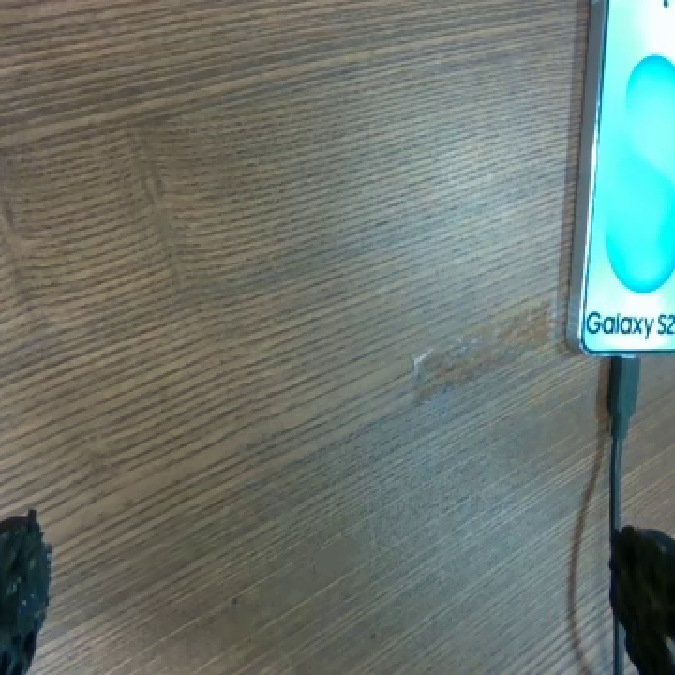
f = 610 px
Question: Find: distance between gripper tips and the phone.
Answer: 23.6 cm.

